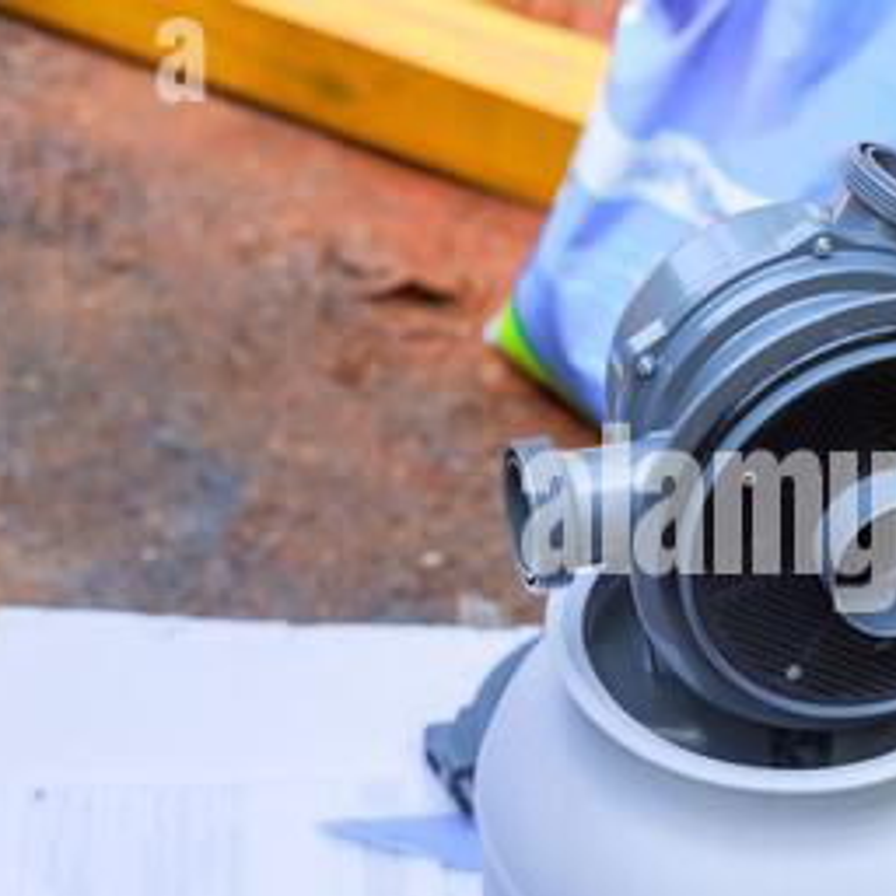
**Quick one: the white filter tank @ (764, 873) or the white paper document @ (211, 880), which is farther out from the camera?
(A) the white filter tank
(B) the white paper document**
(B) the white paper document

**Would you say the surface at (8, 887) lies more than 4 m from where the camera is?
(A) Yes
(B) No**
(B) No

